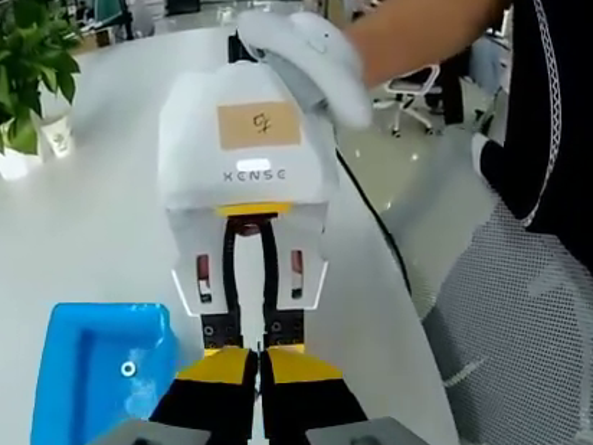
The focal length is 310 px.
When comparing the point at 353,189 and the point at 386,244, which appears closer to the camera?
the point at 386,244

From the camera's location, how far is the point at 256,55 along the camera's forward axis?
11.1 centimetres

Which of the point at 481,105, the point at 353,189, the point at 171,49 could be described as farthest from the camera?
the point at 481,105

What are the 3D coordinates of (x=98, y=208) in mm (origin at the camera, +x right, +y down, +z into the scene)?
(-286, -20, 376)

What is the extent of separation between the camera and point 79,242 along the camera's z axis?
328mm

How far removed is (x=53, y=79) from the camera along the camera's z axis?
12.99 inches

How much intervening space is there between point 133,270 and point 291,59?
0.307 metres

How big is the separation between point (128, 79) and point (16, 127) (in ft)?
1.732

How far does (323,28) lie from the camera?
9.2 centimetres

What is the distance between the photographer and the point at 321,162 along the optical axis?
0.101 meters

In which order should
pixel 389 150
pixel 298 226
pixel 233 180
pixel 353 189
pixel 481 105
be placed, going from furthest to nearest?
pixel 481 105 > pixel 389 150 > pixel 353 189 > pixel 298 226 > pixel 233 180

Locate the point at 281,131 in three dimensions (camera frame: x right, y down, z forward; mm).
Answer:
(-4, -29, 94)

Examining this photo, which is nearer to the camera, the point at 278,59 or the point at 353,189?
the point at 278,59

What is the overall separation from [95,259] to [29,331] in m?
0.129

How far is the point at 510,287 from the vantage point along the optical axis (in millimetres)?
234

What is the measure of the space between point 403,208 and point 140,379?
1.143 ft

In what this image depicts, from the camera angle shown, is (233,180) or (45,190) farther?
(45,190)

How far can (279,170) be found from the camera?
0.095 metres

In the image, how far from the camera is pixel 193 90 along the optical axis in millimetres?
99

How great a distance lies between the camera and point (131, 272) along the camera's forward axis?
1.016 ft

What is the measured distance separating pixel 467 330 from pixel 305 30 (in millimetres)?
311

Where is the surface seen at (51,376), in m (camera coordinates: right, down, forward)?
(-0.208, 0.140, 0.176)
